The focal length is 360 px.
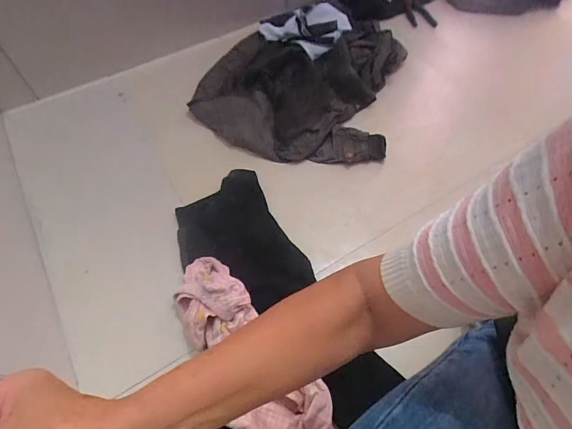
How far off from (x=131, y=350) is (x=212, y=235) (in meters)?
0.274

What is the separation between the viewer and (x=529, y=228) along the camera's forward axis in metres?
0.214

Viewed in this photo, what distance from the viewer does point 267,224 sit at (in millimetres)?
753

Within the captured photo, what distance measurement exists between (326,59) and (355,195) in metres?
0.387

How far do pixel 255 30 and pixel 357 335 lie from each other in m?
1.038

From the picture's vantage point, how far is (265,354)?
268mm

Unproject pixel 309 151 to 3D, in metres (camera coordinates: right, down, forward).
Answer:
(0.056, -0.152, 0.859)

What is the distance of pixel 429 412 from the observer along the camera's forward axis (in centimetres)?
28.9

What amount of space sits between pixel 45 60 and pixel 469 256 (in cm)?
130.7

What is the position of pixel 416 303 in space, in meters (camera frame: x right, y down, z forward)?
(0.103, 0.070, 0.281)

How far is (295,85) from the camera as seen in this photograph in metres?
0.891

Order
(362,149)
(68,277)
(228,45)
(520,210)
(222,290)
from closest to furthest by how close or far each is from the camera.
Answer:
(520,210) → (222,290) → (68,277) → (362,149) → (228,45)

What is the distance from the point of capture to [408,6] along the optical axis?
3.594 feet

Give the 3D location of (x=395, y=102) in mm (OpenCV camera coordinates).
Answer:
(277, -282, 902)

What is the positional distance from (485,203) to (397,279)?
0.086 metres

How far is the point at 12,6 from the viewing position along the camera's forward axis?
2.914 feet

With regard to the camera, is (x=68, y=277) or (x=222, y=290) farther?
(x=68, y=277)

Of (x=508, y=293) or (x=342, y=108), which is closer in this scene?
(x=508, y=293)

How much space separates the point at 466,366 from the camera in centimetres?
34.8

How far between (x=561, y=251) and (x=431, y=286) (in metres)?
0.083

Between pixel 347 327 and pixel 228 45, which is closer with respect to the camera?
pixel 347 327

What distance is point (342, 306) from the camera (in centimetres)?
30.5

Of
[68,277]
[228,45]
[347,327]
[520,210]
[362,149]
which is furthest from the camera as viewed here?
[228,45]
